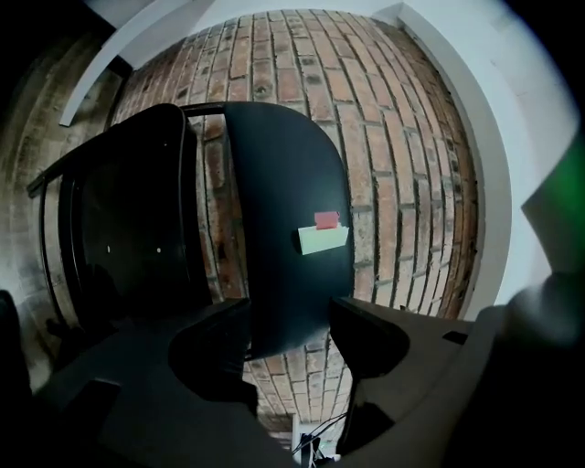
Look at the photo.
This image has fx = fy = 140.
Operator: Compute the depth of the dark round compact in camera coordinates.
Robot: No dark round compact visible.
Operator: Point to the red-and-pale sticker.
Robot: [323, 230]
